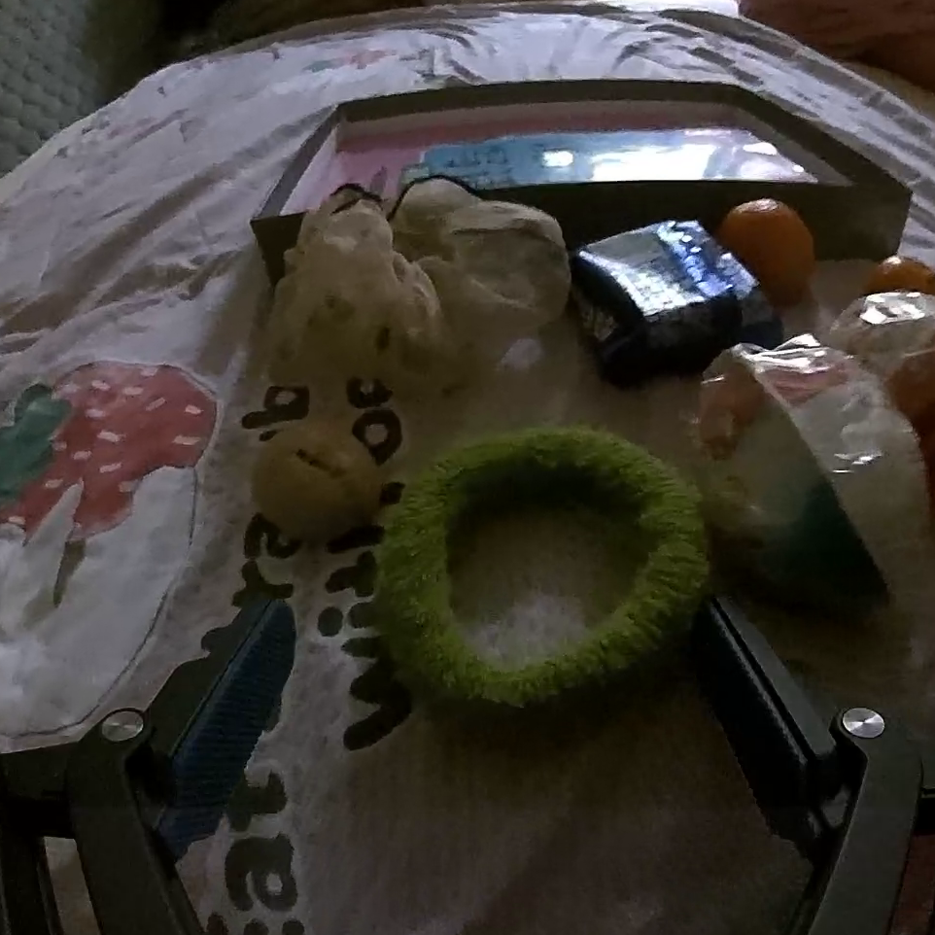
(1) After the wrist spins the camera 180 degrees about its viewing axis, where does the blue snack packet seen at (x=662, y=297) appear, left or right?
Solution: Left.
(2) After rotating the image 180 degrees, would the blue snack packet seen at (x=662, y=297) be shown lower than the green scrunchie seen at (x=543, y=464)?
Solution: Yes.
